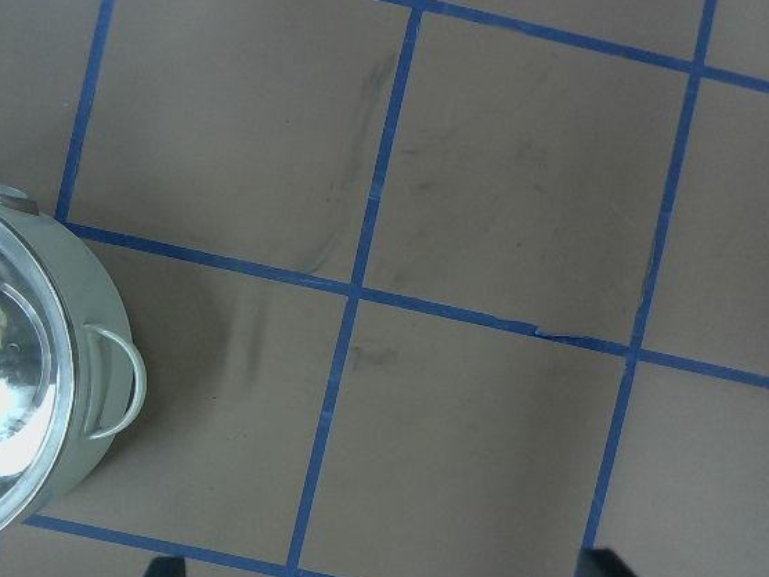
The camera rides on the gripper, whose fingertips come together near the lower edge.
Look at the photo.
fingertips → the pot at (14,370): 38.1 cm
